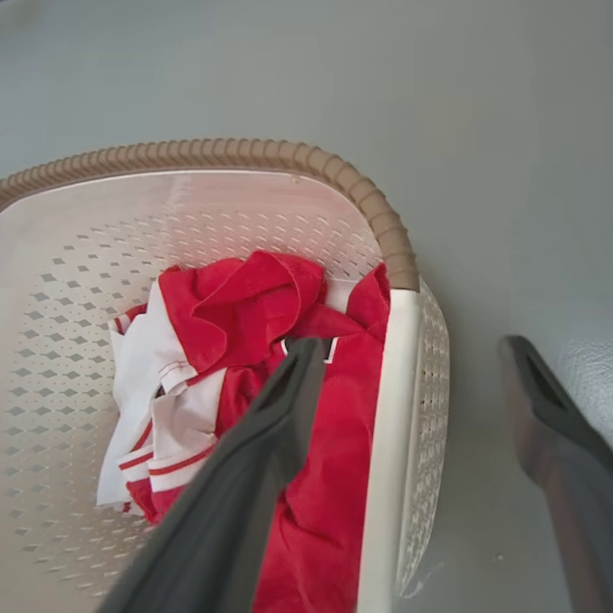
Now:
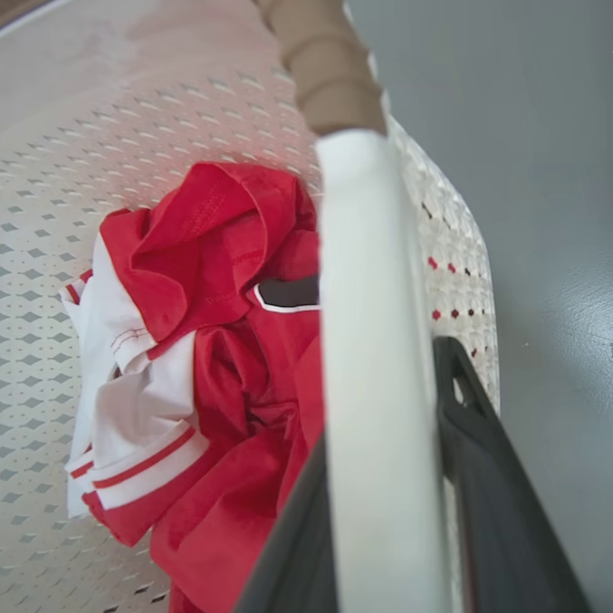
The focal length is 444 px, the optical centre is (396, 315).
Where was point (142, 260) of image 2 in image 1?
moved
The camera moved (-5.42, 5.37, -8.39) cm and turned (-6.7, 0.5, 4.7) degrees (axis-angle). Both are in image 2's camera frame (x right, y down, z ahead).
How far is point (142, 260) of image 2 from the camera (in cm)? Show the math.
Same point in image 1: it moved, so can't triangulate
Depth by eye ≈ 20.0 cm
